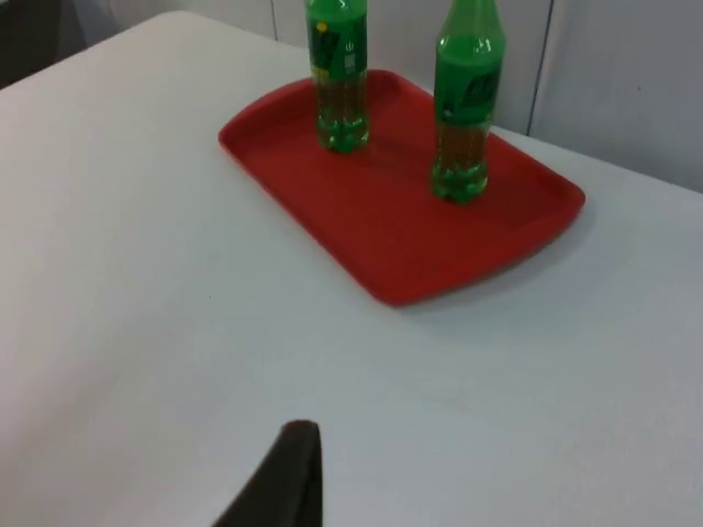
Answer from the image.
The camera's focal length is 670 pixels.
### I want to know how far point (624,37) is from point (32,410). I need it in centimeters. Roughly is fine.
approximately 64 centimeters

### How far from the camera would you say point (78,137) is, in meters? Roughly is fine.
approximately 0.81 meters

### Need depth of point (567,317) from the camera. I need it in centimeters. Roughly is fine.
approximately 58 centimeters

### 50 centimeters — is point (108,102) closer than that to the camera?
no

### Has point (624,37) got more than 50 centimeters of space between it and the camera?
yes

